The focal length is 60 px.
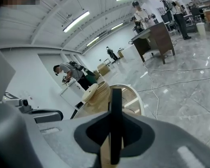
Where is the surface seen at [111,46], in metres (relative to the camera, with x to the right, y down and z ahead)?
(0.464, -3.242, 4.736)

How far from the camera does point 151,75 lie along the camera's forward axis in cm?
89.3

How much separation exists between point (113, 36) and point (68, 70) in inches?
197.36

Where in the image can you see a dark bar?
(115,100)

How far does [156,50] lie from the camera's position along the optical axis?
3.365ft

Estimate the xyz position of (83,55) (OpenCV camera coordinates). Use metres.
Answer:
(-2.052, -2.575, 5.296)

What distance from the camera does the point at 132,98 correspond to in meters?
0.278

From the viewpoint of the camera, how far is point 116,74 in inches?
91.61

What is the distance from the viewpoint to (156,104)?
0.500 metres

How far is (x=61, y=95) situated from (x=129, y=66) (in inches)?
96.94

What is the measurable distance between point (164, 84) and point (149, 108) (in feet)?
1.325

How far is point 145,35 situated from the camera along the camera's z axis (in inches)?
34.74

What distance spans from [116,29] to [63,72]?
5243 mm

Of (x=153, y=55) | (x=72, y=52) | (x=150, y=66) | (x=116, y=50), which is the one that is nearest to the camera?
(x=150, y=66)

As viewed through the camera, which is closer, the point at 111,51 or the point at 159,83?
the point at 159,83

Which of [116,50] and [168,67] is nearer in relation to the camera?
[168,67]

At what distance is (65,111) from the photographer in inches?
62.41

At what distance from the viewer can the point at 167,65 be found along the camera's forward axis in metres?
0.739
